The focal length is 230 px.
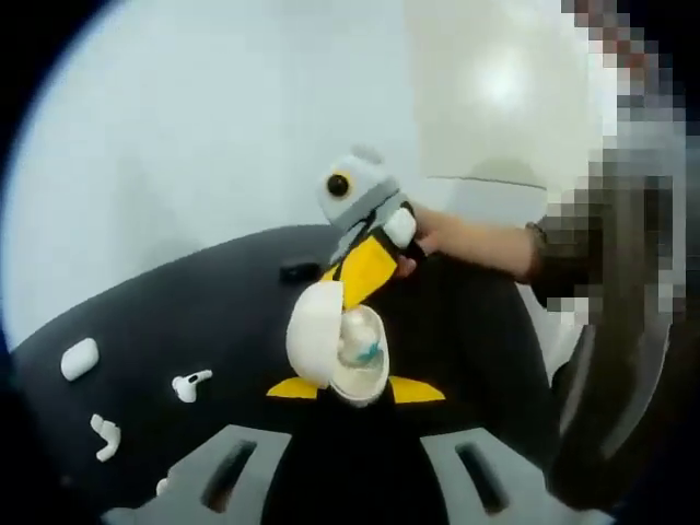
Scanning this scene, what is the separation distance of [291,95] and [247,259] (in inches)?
25.29

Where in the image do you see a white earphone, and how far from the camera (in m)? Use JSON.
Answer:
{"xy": [191, 383], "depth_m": 0.100}

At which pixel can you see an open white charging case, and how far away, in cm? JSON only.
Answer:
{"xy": [349, 347], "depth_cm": 9.9}

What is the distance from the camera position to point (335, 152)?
0.671 meters

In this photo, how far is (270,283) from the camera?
28.4cm

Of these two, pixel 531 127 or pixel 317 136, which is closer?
pixel 531 127

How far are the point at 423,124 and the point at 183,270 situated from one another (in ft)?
2.276

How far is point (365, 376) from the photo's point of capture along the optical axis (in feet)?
0.299

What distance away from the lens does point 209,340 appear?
16.2cm

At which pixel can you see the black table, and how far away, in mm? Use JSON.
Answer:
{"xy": [164, 317], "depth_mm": 193}

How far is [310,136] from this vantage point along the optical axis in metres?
0.676

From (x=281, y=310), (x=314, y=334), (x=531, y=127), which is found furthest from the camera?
(x=531, y=127)

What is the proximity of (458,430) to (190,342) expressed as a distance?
20.5cm

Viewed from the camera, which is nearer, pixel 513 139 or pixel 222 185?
pixel 513 139

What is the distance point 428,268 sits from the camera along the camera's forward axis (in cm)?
31.3

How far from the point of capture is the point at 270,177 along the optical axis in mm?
726

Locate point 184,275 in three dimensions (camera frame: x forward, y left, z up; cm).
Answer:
(34.0, 31.8, -1.1)

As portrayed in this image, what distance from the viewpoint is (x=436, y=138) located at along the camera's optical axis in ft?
1.785

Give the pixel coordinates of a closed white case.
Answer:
(79,359)

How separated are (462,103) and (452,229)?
49.0cm

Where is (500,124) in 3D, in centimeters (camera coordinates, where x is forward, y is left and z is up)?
(45.1, -39.2, 39.7)
